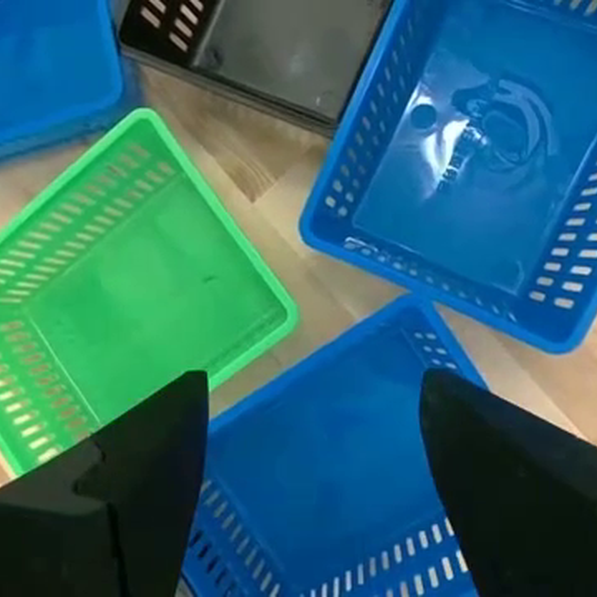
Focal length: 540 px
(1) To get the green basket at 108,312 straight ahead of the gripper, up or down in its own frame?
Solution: Down
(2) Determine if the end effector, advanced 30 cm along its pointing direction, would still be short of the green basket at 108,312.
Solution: No
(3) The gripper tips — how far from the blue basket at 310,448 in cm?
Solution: 17.7 cm
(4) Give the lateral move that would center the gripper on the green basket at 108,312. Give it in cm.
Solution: Left by 9.8 cm
